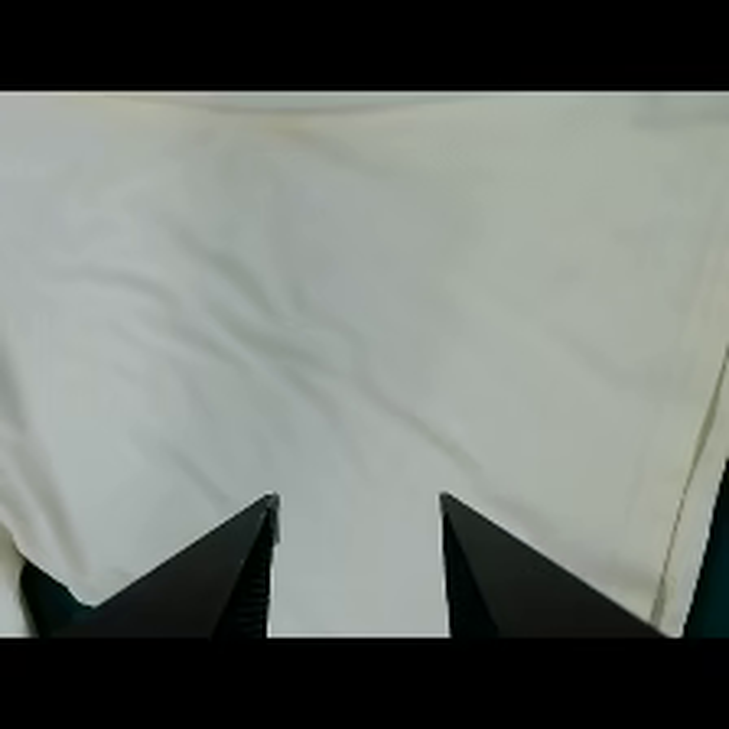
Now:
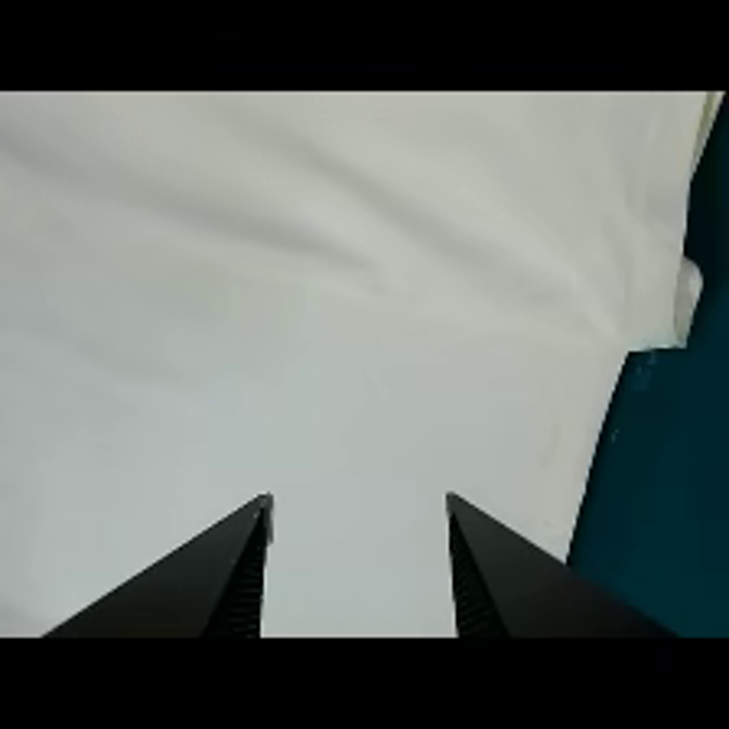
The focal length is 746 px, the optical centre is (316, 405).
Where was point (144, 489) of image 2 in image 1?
[341, 560]
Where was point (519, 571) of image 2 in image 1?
on the gripper
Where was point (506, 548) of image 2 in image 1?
on the gripper
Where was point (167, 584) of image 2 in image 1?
on the gripper
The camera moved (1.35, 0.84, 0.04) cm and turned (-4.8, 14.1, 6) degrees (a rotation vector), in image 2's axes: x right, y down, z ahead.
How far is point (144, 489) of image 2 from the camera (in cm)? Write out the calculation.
Same point in image 1: (341, 560)
Lens distortion: small
With the camera's turn undone = (341, 560) rotated by (4.8, -14.1, -6) degrees = (169, 504)
Disparity in x = 169 - 144 = 25 px
Pixels from centre = 169 - 316 = -147 px
Depth = (focal length · move right - pixels from centre · move ahead) / disparity = (746 · 1.35 - (-147) · 0.04) / 25 = (1007.1 - (-5.88)) / 25 = 1012.98 / 25 = 40.5 cm
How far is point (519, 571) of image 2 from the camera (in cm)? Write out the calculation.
Same point in image 1: it moves with the camera, so can't triangulate
Depth by eye ≈ 13.0 cm
